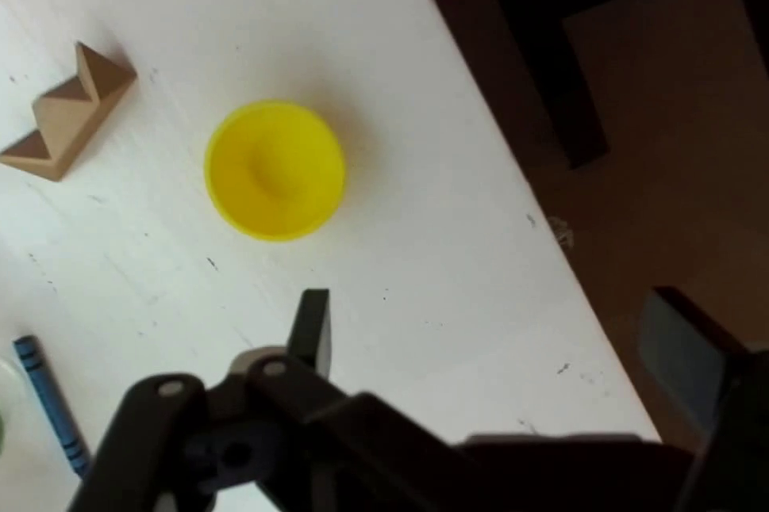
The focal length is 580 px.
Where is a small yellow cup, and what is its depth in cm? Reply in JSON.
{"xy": [275, 158], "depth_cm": 26.6}
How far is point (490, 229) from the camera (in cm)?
28.8
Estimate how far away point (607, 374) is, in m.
0.31
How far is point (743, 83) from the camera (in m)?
1.04
